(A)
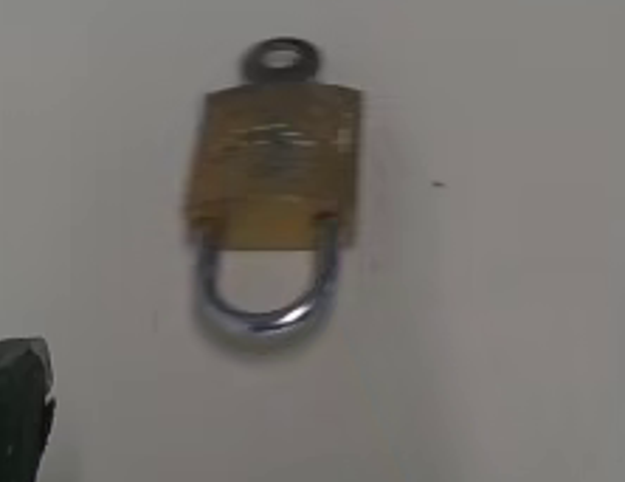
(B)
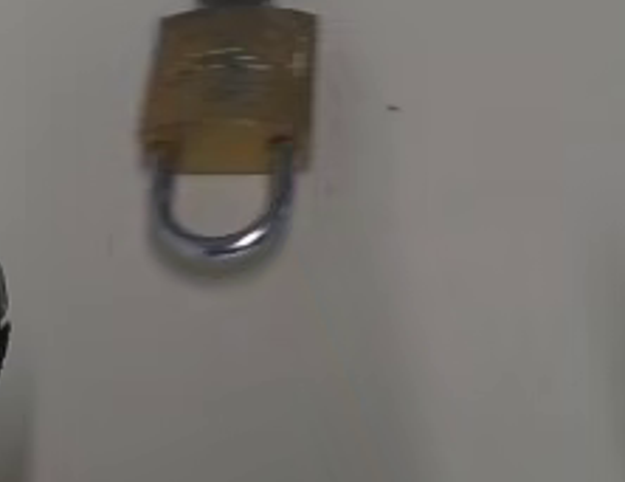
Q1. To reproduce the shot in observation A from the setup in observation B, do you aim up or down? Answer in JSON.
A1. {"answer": "up"}

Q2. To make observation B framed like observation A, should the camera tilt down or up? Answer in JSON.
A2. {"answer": "up"}

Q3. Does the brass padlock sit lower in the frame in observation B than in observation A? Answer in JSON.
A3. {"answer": "no"}

